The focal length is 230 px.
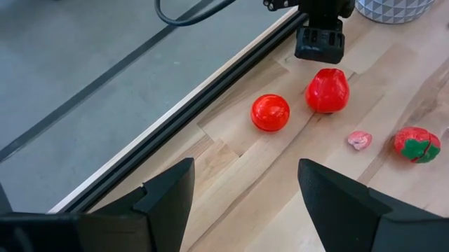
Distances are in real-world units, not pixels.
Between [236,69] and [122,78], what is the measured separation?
135.5cm

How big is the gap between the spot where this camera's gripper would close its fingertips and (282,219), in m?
0.212

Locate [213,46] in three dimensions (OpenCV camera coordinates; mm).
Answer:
(-85, -546, 1522)

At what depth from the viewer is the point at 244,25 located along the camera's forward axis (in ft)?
5.168

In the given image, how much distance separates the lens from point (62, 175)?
126.6 cm

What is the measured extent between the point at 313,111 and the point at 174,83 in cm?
121.0

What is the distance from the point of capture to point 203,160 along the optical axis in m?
0.331

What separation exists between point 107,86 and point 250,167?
1471 mm

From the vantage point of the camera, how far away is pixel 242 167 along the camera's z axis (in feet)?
1.051

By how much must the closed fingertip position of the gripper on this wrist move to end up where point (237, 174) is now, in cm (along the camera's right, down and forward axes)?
(0.5, 4.6, 20.8)

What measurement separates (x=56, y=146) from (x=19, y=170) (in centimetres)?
23.8

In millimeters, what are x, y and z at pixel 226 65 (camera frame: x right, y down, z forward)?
(0, -109, 391)

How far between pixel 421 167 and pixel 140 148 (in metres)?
0.389

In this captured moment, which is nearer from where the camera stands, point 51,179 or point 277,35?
point 277,35

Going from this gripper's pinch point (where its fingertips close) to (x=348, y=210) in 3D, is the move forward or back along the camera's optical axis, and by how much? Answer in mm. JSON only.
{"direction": "back", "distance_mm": 40}

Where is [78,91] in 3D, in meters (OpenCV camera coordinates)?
(-0.987, -0.249, 1.508)

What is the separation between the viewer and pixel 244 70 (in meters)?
0.380

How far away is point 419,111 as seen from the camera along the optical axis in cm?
32.6

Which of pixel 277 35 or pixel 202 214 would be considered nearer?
pixel 202 214

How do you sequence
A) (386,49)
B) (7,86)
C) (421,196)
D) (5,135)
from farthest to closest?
(7,86) → (5,135) → (386,49) → (421,196)

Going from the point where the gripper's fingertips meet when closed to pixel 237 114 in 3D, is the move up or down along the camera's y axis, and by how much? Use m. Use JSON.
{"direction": "up", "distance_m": 0.041}

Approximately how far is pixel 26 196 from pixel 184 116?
4.681 feet

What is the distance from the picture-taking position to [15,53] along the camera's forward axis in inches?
67.55

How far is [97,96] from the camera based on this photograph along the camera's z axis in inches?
57.81

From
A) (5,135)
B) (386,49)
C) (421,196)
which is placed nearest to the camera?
(421,196)

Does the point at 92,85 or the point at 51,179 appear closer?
the point at 51,179

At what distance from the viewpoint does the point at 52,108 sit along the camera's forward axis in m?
1.473
